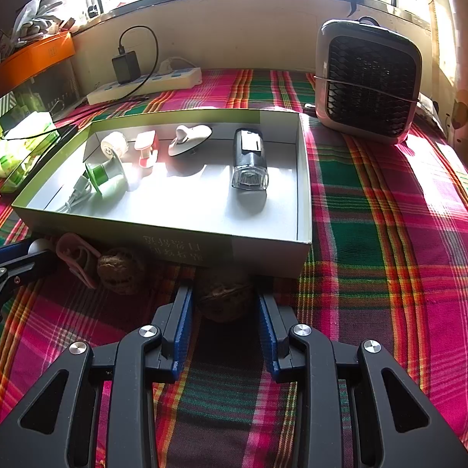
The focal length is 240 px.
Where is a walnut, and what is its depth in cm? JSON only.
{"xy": [223, 301], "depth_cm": 10.5}
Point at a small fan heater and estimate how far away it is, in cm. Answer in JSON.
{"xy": [369, 80], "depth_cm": 16.6}
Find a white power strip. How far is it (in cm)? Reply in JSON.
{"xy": [149, 86], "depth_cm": 37.8}
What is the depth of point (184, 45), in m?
0.419
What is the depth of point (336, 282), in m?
0.126
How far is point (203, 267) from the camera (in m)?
0.141
